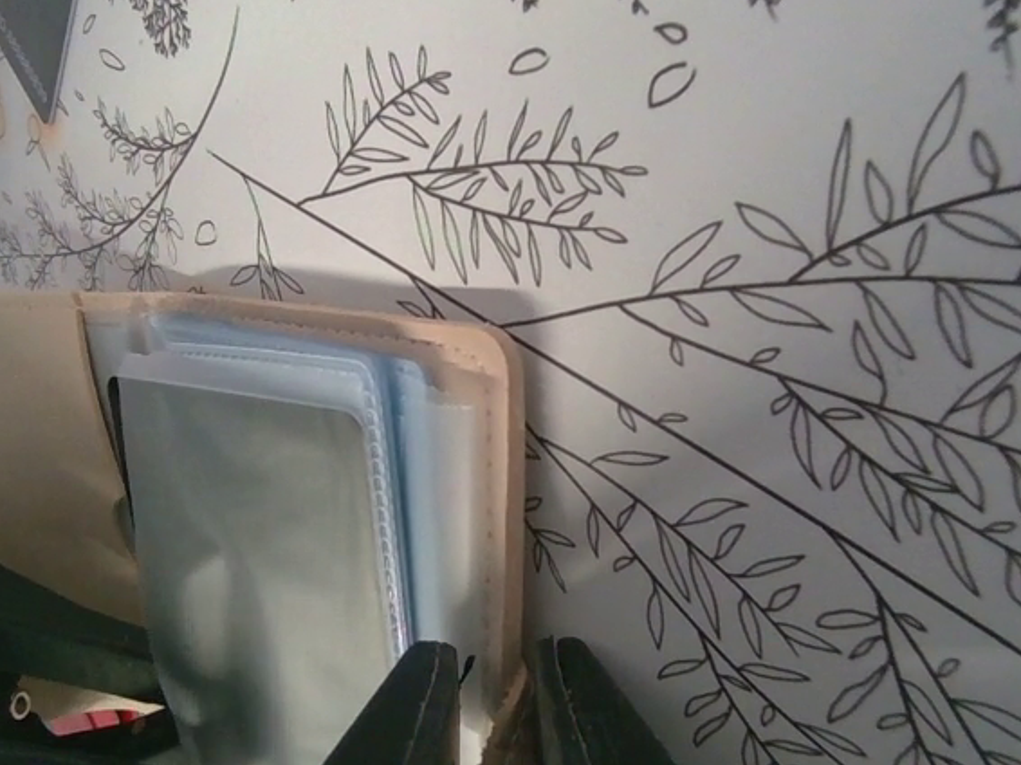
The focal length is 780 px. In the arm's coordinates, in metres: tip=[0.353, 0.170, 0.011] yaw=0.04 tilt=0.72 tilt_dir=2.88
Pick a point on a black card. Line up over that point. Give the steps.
Black card: at (20, 18)
Spot straight below the gripper: (515, 675)
Offset right in the picture ~ -0.130 m
Offset up in the picture ~ 0.096 m
Picture right, in the arm's axes = (cos(yaw), sin(yaw)) = (cos(0.04), sin(0.04)) = (0.999, 0.040)
Picture up, in the arm's axes = (-sin(yaw), cos(yaw)) = (-0.040, 0.999)
Move = offset right * picture right + offset up * picture up = -0.130 * (0.999, 0.040) + 0.096 * (-0.040, 0.999) = (-0.134, 0.091) m
Goal = tip + move = (0.353, 0.170) + (-0.134, 0.091) = (0.219, 0.261) m
Length of the move = sqrt((-0.134)**2 + 0.091**2) = 0.162 m
Already lined up (within 0.02 m)? 0.162 >= 0.02, so no
